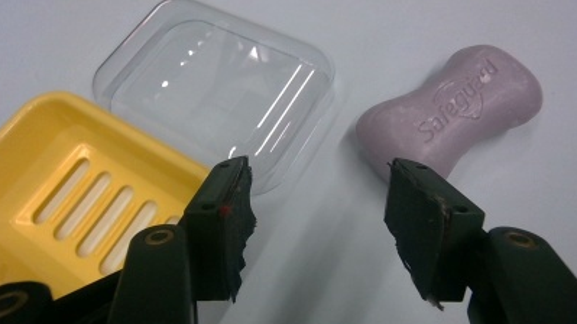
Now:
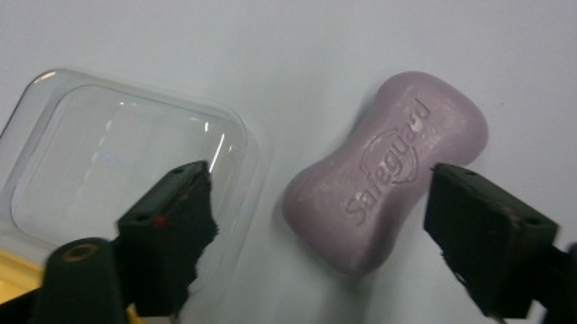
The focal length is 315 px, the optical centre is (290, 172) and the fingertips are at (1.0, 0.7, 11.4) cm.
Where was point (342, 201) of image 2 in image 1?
[415, 122]
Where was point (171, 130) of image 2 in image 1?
[264, 61]
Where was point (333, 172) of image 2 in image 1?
[409, 101]
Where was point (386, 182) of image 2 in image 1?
[454, 115]
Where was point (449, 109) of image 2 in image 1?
[514, 70]
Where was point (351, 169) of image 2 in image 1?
[425, 101]
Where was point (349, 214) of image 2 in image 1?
[419, 133]
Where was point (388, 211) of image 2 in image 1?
[452, 137]
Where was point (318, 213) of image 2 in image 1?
[393, 128]
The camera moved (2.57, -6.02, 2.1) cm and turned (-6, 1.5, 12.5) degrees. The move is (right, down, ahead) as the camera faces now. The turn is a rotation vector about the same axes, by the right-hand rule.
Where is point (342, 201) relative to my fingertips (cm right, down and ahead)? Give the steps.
In image 1: (415, 122)
Lens distortion: small
Without the rotation = (415, 122) rotated by (6, -1.5, -12.5) degrees = (391, 63)
Shift in y = 63 - 201 = -138 px
Pixels from centre = 63 - 172 = -109 px
Depth = (focal length × move down - pixels from centre × move ahead) / shift = (315 × (-6.02) - (-109) × 2.1) / (-138) = (-1896.3 - (-228.9)) / (-138) = -1667.4 / (-138) = 12.1 cm
Right of the camera = (x - centre x) × depth / focal length = (342 - 290) × 12.1 / 315 = 2.0 cm
Down from the camera = (y - centre y) × depth / focal length = (201 - 172) × 12.1 / 315 = 1.1 cm
Offset = (right, down, depth) - fingertips = (2.0, 1.1, 12.1) - (1.0, 0.7, 11.4) = (1.0, 0.4, 0.7) cm
Would closing now pinch that exact spot? maybe
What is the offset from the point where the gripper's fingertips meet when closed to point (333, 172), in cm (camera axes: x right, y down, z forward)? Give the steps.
In image 1: (409, 101)
Lens distortion: small
Without the rotation = (409, 101) rotated by (6, -1.5, -12.5) degrees = (381, 42)
Shift in y = 42 - 172 = -130 px
Pixels from centre = 42 - 172 = -130 px
Depth = (focal length × move down - pixels from centre × move ahead) / shift = (315 × (-6.02) - (-130) × 2.1) / (-130) = (-1896.3 - (-273)) / (-130) = -1623.3 / (-130) = 12.5 cm
Right of the camera = (x - centre x) × depth / focal length = (333 - 290) × 12.5 / 315 = 1.7 cm
Down from the camera = (y - centre y) × depth / focal length = (172 - 172) × 12.5 / 315 = 0.0 cm
Offset = (right, down, depth) - fingertips = (1.7, 0.0, 12.5) - (1.0, 0.7, 11.4) = (0.7, -0.7, 1.1) cm
Would closing now pinch that exact spot? maybe
